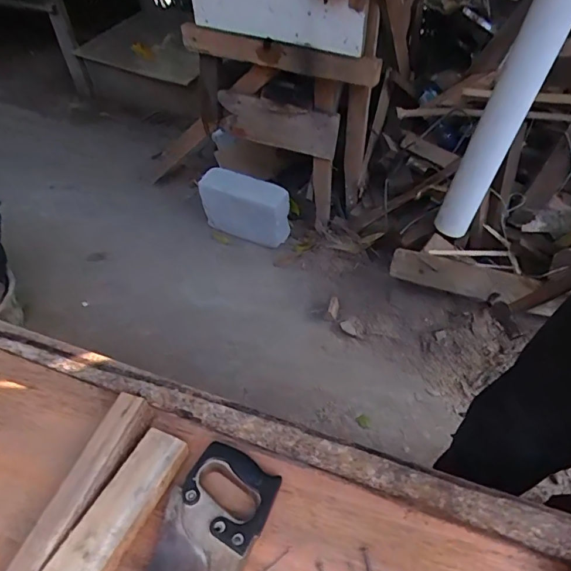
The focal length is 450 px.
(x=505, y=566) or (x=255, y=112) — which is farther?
(x=255, y=112)

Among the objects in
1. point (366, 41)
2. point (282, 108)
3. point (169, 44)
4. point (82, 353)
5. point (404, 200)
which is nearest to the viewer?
point (82, 353)

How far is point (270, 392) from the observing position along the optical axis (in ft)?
3.81

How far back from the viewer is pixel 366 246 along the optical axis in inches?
54.43

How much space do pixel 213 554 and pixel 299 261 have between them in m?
1.03

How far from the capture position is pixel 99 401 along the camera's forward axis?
0.68 metres

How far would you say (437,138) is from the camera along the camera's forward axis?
129.9cm

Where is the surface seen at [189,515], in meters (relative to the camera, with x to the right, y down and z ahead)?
(-0.116, 0.280, 0.539)

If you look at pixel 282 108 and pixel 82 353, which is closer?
pixel 82 353

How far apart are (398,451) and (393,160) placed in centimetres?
79.8

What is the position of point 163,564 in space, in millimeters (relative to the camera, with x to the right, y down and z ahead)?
(-141, 323, 511)

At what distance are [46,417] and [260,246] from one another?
95.7cm

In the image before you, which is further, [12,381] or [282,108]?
[282,108]

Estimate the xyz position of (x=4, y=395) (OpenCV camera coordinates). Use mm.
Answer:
(-417, 164, 678)

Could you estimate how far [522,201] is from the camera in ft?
3.75

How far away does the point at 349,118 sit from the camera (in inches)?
48.62

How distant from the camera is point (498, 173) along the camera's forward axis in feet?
3.58

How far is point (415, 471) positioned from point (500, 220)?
830 mm

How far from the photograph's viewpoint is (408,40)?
1423 mm

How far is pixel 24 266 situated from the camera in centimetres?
147.1

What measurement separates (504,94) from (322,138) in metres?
0.46

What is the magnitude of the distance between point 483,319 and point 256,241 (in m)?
0.76

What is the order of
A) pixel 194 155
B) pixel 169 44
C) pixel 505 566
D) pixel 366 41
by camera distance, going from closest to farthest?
1. pixel 505 566
2. pixel 366 41
3. pixel 194 155
4. pixel 169 44
